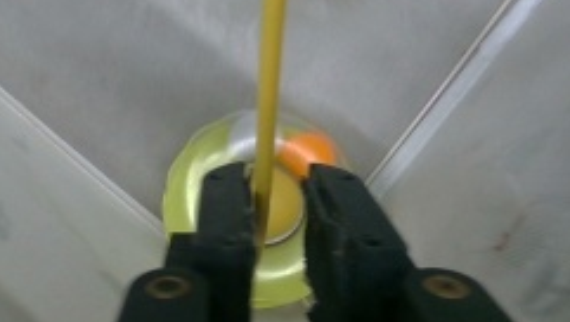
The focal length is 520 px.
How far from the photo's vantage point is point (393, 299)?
81 millimetres

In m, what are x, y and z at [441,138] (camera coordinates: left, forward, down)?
(-0.075, 0.260, -0.011)

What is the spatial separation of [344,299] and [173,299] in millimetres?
27

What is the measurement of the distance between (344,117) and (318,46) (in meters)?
0.04

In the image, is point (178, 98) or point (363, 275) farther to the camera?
point (178, 98)

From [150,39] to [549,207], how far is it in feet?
0.69

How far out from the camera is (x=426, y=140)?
10.85 inches

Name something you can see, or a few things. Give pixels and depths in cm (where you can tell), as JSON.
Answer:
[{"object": "thin yellow stick", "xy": [275, 22]}, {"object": "box", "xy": [27, 34], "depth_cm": 26.9}]

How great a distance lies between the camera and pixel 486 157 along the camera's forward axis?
194mm

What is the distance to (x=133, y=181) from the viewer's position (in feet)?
0.89

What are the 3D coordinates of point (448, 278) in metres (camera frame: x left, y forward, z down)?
(-0.024, 0.079, 0.018)

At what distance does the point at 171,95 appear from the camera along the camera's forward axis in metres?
0.27

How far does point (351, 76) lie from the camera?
10.92 inches

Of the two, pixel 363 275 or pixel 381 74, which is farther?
pixel 381 74

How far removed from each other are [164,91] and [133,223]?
7.2 centimetres

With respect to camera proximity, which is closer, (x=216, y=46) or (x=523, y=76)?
(x=523, y=76)

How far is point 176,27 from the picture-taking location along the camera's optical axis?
273mm

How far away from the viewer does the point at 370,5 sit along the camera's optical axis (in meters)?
0.28
